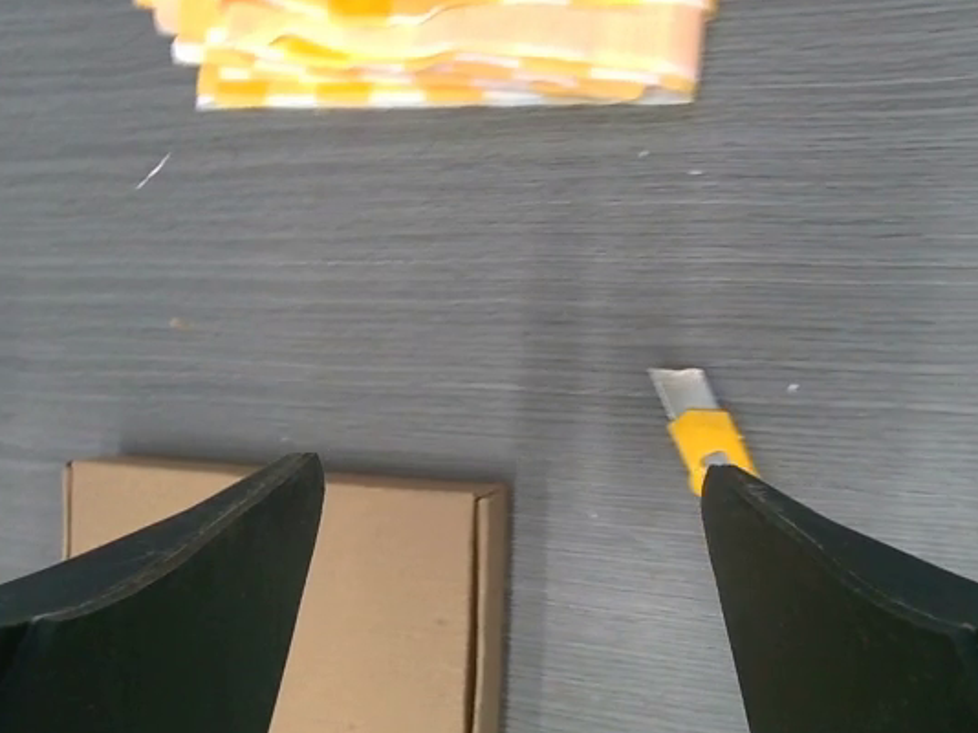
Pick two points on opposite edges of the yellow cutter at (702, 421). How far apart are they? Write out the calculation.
Physical size ≈ 2.3 cm
Endpoints: (670, 434), (727, 412)
Size in pixels = sqrt((727 - 670)^2 + (434 - 412)^2) = 61 px
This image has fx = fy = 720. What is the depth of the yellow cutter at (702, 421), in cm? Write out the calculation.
Depth = focal length * physical size / size in pixels = 720 * 2.3 / 61 = 27.1 cm
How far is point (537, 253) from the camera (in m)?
0.296
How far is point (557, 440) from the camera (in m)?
0.295
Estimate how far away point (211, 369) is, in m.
0.339
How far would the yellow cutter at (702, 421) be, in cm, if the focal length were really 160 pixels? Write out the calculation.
Depth = focal length * physical size / size in pixels = 160 * 2.3 / 61 = 6.0 cm
